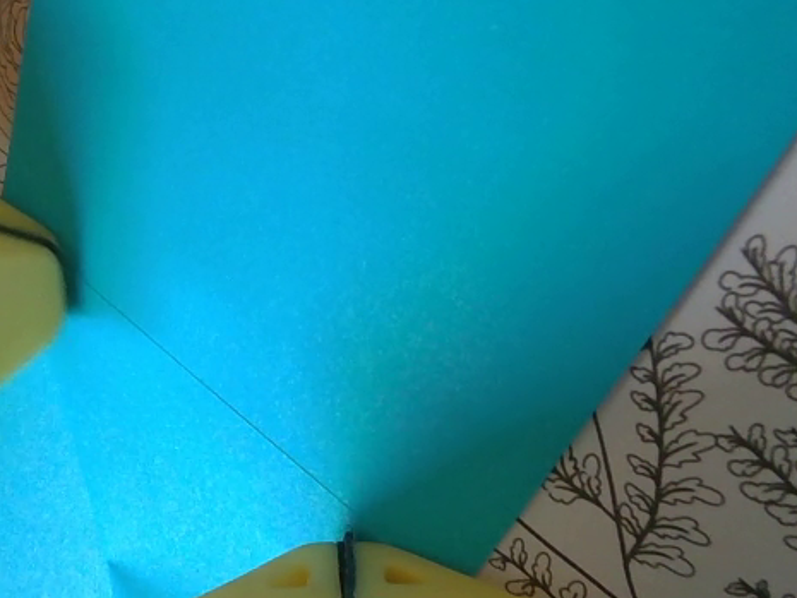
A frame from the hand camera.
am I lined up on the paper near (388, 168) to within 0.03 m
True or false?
false
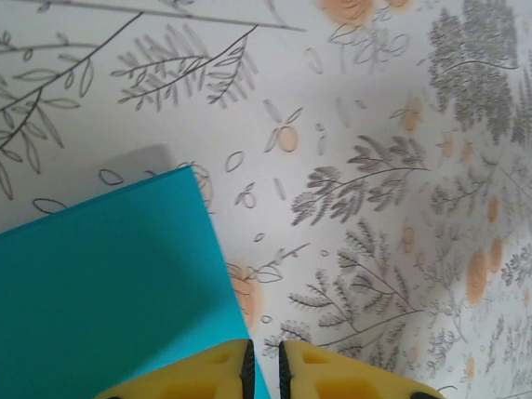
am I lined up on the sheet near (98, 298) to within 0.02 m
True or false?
false
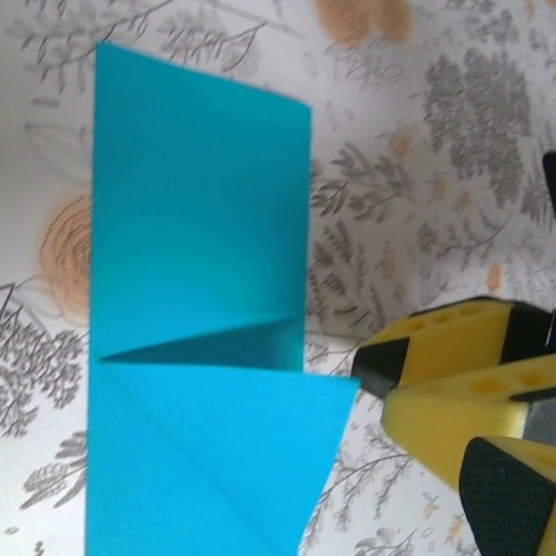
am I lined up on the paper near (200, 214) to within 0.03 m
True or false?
true
